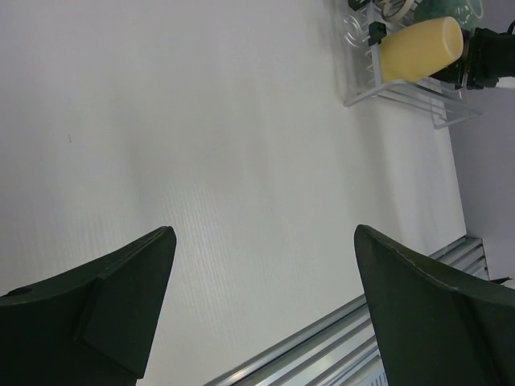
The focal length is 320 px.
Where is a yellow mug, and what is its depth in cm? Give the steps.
Location: (422, 48)
Opposite edges: (409, 26), (430, 74)
Apparent span = √((430 − 409)² + (74 − 26)²) = 52 px
True span ≈ 7.5 cm
Depth = focal length × true span ÷ apparent span = 320 × 7.5 ÷ 52 = 46.2 cm
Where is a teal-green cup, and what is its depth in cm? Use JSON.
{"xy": [467, 11], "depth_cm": 53.6}
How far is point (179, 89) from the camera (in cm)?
34.9
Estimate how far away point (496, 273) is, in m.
0.744
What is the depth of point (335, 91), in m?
0.497
